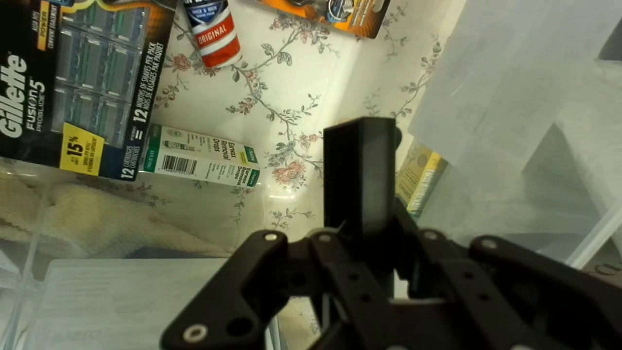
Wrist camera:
If I'm looking through this camera, how far away is point (403, 166)? Give it in inches. Digits only.
Answer:
18
Point (167, 262) — depth? Give it in inches. Digits only.
Answer:
12
Estimate the distance between the camera and point (207, 43). Give it in inches. Digits only.
Answer:
12
Tell me the distance between the camera and point (543, 166). Give it in inches. Digits only.
Answer:
13
Range to point (545, 253)? Give it in inches. Digits only.
Answer:
15
Estimate the distance between the camera and point (130, 307). Give it in inches. Digits only.
Answer:
10
